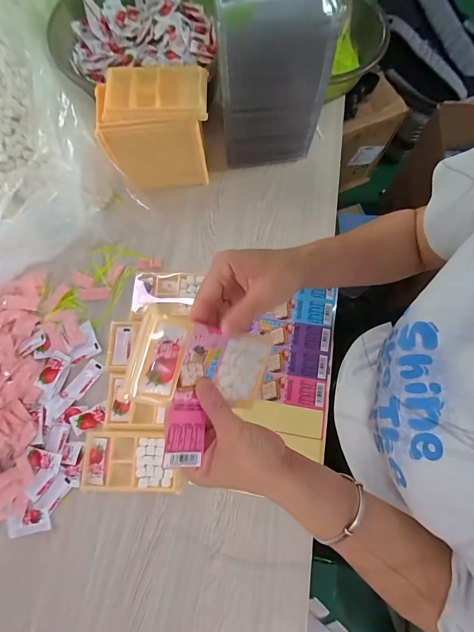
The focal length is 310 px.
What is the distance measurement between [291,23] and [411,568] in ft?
1.99

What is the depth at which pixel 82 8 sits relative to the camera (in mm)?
543

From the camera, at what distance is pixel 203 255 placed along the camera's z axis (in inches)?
20.27

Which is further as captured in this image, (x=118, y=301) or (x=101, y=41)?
(x=101, y=41)

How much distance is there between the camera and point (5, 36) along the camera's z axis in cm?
50.8

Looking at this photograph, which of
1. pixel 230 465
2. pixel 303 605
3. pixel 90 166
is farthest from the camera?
pixel 90 166

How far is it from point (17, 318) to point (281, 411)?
426 mm

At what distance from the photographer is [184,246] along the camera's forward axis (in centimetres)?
52.9

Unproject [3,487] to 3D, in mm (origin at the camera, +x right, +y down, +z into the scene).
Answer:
(-318, 234, 425)

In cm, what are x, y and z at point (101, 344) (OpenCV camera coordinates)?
(-20.7, 4.3, 47.8)

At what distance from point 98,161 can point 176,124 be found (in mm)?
139

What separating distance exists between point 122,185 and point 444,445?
54.0 centimetres

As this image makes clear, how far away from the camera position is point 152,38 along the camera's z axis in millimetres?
560

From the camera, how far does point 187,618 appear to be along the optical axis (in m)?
0.38

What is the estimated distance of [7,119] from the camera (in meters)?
0.51

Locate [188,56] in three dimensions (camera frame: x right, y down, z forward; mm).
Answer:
(-81, -436, 523)

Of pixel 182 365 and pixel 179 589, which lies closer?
pixel 182 365

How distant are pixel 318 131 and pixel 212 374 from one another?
20.70 inches

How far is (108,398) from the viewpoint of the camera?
1.483ft

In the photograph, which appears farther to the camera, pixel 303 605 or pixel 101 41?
pixel 101 41

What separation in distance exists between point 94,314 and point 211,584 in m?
0.40

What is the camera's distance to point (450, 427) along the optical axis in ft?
0.82

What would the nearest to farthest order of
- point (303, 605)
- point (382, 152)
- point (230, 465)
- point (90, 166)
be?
1. point (230, 465)
2. point (303, 605)
3. point (90, 166)
4. point (382, 152)
